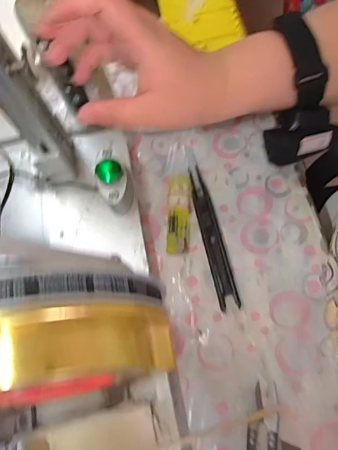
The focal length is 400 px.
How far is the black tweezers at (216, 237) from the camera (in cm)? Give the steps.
Edge pixels: (197, 164), (235, 305)
Actual span parallel to the image plane ≈ 13.5 cm
Span in the image = √((235 - 197)² + (305 - 164)²) = 146 px
Distance = focal length · actual span / span in the image = 400 · 13.5 / 146 = 37.0 cm
